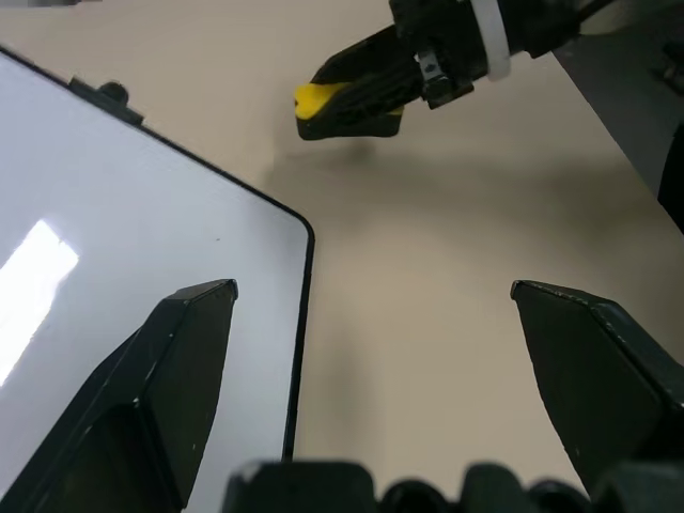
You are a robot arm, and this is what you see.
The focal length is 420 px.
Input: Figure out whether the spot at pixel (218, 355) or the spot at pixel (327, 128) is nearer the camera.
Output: the spot at pixel (218, 355)
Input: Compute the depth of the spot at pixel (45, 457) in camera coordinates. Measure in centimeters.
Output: 5.3cm
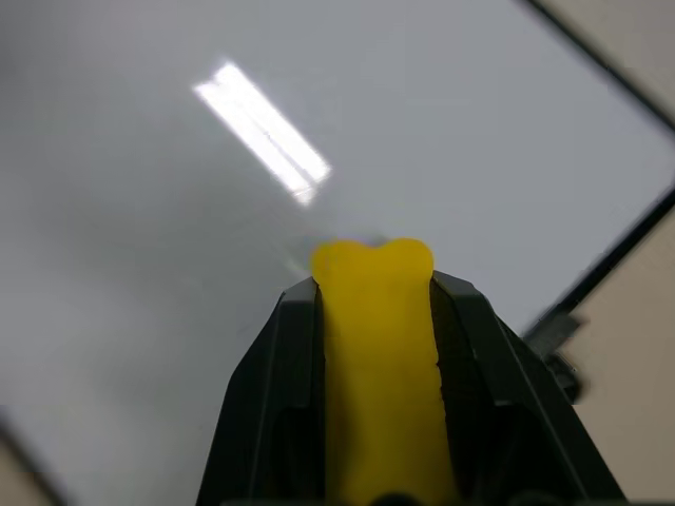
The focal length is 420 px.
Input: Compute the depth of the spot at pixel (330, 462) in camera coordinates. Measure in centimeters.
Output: 7.7cm
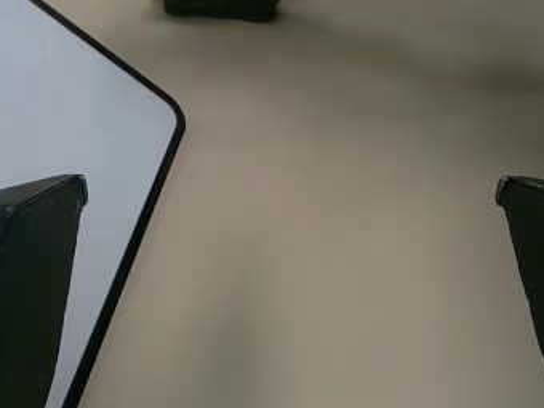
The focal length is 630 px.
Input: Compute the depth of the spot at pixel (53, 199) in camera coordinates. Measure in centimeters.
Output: 8.7cm
